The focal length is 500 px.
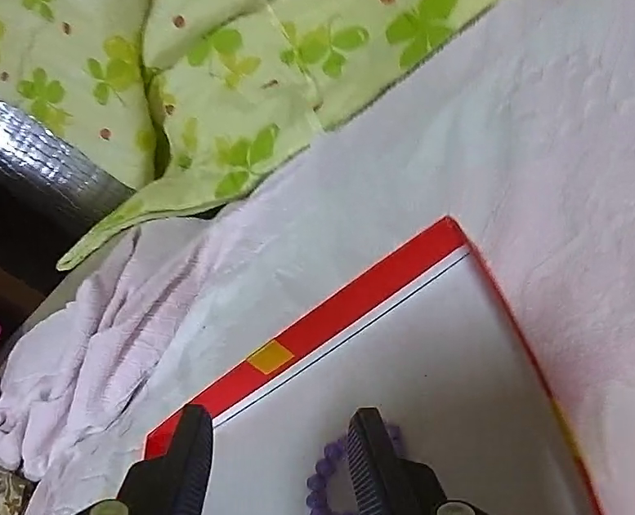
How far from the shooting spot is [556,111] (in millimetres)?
281

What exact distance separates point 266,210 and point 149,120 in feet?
1.231

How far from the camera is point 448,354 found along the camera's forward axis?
0.231m

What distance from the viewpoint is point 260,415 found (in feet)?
0.984

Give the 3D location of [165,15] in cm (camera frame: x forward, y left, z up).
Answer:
(63.6, 20.9, 35.1)

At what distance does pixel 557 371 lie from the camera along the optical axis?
7.58 inches

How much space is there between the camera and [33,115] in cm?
75.6

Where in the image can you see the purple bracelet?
(330, 488)

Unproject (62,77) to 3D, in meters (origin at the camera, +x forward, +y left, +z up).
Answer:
(0.695, 0.401, 0.298)

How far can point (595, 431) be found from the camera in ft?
0.543

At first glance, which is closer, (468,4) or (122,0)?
(468,4)

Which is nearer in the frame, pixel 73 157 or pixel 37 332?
pixel 37 332

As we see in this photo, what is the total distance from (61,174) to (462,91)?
0.824 meters

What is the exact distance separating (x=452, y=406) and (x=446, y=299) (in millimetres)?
59

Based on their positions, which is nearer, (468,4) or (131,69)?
(468,4)

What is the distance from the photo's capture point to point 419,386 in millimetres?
232

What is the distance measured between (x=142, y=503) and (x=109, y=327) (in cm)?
46.3

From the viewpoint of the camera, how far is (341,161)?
43.7cm
